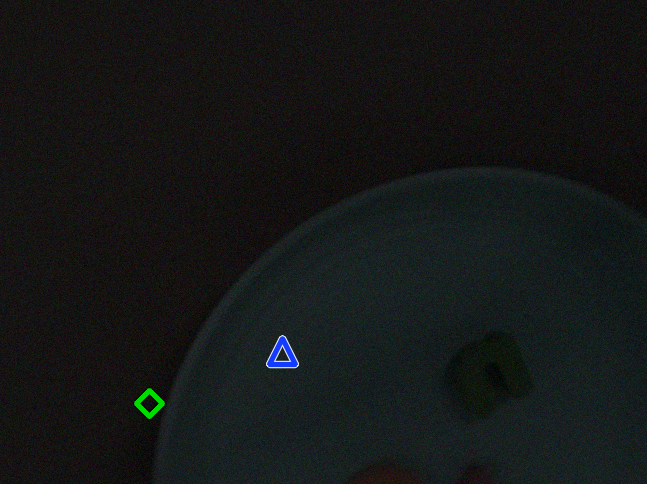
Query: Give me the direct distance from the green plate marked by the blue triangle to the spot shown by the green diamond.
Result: Approximately 4.7 cm.
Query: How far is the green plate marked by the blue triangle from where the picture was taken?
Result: That's 25.1 cm.
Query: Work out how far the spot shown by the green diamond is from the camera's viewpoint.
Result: 25.3 cm.
